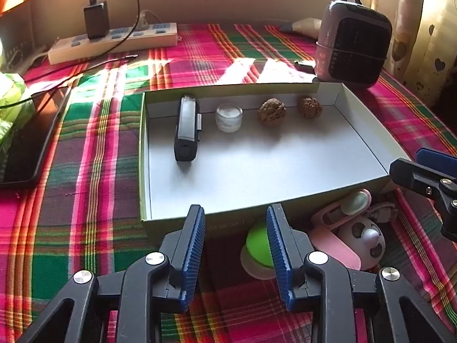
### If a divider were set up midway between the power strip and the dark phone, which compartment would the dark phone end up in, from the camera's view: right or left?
left

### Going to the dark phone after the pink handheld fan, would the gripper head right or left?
left

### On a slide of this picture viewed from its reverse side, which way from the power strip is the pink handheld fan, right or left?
left

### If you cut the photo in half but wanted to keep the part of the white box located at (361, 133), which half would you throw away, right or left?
left

